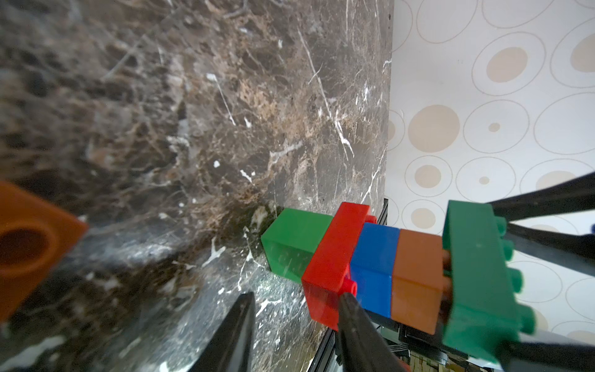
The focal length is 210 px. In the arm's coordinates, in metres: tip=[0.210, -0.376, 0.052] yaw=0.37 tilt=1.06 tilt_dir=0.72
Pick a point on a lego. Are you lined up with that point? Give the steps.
Lego: at (290, 239)
Going straight down, the gripper lands at: (231, 276)
Error right in the image ≈ 0.029 m
Error up in the image ≈ 0.013 m
Image right, in the arm's axes = (cos(yaw), sin(yaw)) = (cos(0.37), sin(0.37)) = (0.932, 0.362)
Image up, in the arm's axes = (-sin(yaw), cos(yaw)) = (-0.362, 0.932)
Move = error right × image right + error up × image up = 0.029 × (0.932, 0.362) + 0.013 × (-0.362, 0.932) = (0.022, 0.023) m
Goal = tip + move = (0.210, -0.376) + (0.022, 0.023) = (0.232, -0.353) m
Distance to move = √(0.022² + 0.023²) = 0.032 m
Lined up (within 0.02 m)? 0.032 ≥ 0.02, so no
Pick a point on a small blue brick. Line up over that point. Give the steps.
Small blue brick: at (372, 259)
Going straight down, the gripper lands at: (231, 276)
Error right in the image ≈ 0.028 m
Error up in the image ≈ 0.015 m
Image right, in the arm's axes = (cos(yaw), sin(yaw)) = (cos(0.37), sin(0.37)) = (0.932, 0.362)
Image up, in the arm's axes = (-sin(yaw), cos(yaw)) = (-0.362, 0.932)
Move = error right × image right + error up × image up = 0.028 × (0.932, 0.362) + 0.015 × (-0.362, 0.932) = (0.021, 0.024) m
Goal = tip + move = (0.210, -0.376) + (0.021, 0.024) = (0.231, -0.352) m
Distance to move = √(0.021² + 0.024²) = 0.032 m
Already lined up (within 0.02 m)? 0.032 ≥ 0.02, so no
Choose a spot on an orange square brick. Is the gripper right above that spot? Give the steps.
Orange square brick: at (416, 298)
Going straight down, the gripper lands at: (231, 276)
Error right in the image ≈ 0.025 m
Error up in the image ≈ 0.004 m
Image right, in the arm's axes = (cos(yaw), sin(yaw)) = (cos(0.37), sin(0.37)) = (0.932, 0.362)
Image up, in the arm's axes = (-sin(yaw), cos(yaw)) = (-0.362, 0.932)
Move = error right × image right + error up × image up = 0.025 × (0.932, 0.362) + 0.004 × (-0.362, 0.932) = (0.022, 0.013) m
Goal = tip + move = (0.210, -0.376) + (0.022, 0.013) = (0.232, -0.363) m
Distance to move = √(0.022² + 0.013²) = 0.026 m
Lined up (within 0.02 m)? 0.026 ≥ 0.02, so no
